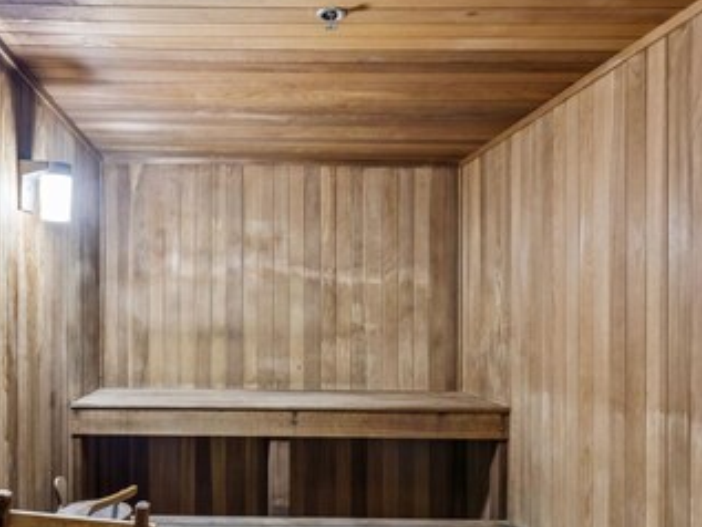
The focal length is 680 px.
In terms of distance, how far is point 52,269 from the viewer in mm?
2728

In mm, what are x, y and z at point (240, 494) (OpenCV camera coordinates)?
(-644, 1343, 3756)

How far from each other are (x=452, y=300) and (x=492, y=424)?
93 centimetres

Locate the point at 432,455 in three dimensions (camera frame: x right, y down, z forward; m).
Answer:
(0.46, 1.11, 3.93)

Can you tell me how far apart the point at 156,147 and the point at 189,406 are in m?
1.40

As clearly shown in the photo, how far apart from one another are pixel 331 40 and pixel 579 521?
1.94 metres

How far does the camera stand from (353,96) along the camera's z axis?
9.22 feet

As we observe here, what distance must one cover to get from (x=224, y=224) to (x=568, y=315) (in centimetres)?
196

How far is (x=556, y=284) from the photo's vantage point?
2.86 metres

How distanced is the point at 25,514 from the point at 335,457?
2.20 m

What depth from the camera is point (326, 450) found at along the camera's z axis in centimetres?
384

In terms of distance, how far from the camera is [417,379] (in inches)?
156

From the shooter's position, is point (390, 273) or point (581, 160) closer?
point (581, 160)

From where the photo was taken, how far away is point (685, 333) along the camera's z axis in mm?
2079

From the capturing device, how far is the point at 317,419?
10.6ft

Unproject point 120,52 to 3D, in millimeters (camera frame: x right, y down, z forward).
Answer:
(-768, -696, 2222)

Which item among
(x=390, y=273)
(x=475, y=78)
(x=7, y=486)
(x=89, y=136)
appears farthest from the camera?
(x=390, y=273)

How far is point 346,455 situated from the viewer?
3.86 meters

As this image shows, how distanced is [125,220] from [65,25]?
1.89 m

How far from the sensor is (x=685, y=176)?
83.5 inches

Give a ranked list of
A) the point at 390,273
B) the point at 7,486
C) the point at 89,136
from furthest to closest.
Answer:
the point at 390,273 > the point at 89,136 > the point at 7,486

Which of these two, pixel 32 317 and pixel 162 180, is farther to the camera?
pixel 162 180
